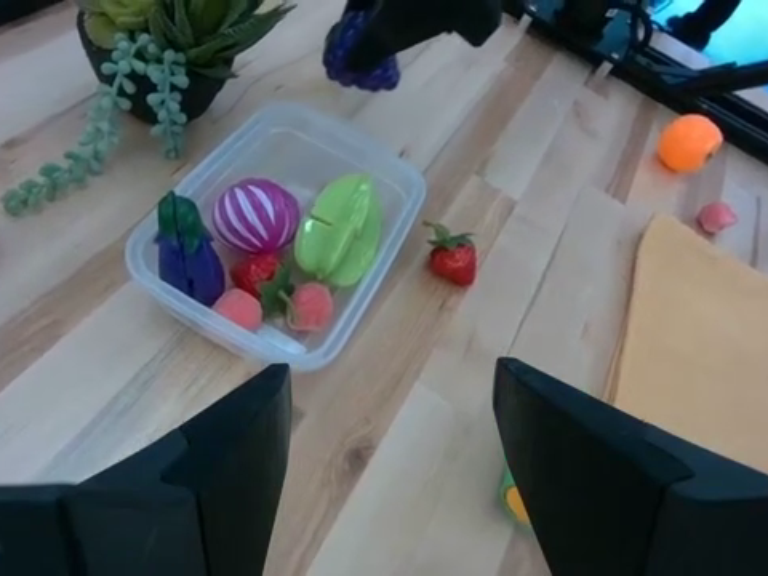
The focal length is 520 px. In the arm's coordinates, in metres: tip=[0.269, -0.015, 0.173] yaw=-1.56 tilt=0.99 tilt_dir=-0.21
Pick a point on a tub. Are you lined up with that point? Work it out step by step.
Tub: pixel (370, 276)
Where the gripper would land if lowered vertically: (250, 535)
Gap right in the image ~ 0.047 m
Gap up in the image ~ 0.130 m
Image right, in the arm's axes = (cos(yaw), sin(yaw)) = (cos(-1.56), sin(-1.56)) = (0.011, -1.000)
Image up, in the arm's axes = (-sin(yaw), cos(yaw)) = (1.000, 0.011)
Move = gap right * image right + gap up * image up = 0.047 * (0.011, -1.000) + 0.130 * (1.000, 0.011) = (0.131, -0.046) m
Target = tip + move = (0.269, -0.015) + (0.131, -0.046) = (0.400, -0.061) m
Length of the move = sqrt(0.131**2 + (-0.046)**2) = 0.139 m
Lined up (within 0.02 m)? 0.139 >= 0.02, so no
